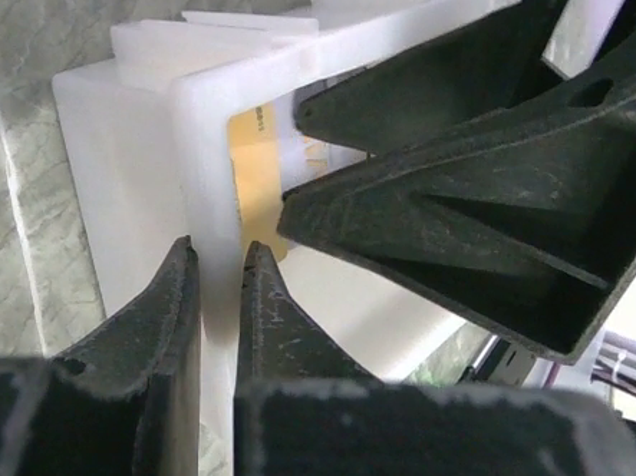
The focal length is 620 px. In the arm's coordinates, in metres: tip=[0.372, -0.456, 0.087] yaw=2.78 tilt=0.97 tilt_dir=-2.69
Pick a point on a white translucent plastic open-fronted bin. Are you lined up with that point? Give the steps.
White translucent plastic open-fronted bin: pixel (175, 112)
Going straight down, the gripper lands at: (126, 214)
Gap right in the image ≈ -0.020 m (measured in the arm's xy plane; from this camera angle, the point appears right of the landing spot)
Gap up in the image ≈ 0.037 m
Image right, in the arm's axes = (cos(yaw), sin(yaw)) = (cos(2.78), sin(2.78)) = (-0.935, 0.354)
Image up, in the arm's axes = (-sin(yaw), cos(yaw)) = (-0.354, -0.935)
Move = gap right · image right + gap up · image up = -0.020 · (-0.935, 0.354) + 0.037 · (-0.354, -0.935) = (0.006, -0.042) m
Target = tip + move = (0.372, -0.456) + (0.006, -0.042) = (0.378, -0.498) m
Length of the move = √(0.006² + (-0.042)²) = 0.042 m
Lined up (within 0.02 m)? 0.042 ≥ 0.02, so no
